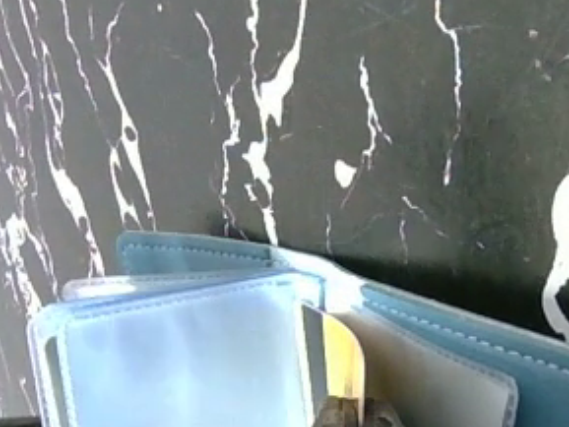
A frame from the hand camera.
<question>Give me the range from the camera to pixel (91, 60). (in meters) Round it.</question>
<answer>0.25 m</answer>
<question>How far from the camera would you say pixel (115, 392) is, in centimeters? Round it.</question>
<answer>17 cm</answer>
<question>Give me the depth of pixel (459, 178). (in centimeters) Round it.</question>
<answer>13 cm</answer>
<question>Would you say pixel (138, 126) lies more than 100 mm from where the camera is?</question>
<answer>yes</answer>
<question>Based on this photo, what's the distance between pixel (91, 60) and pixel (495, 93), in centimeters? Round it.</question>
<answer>16 cm</answer>
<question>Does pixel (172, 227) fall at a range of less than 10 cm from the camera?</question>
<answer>no</answer>
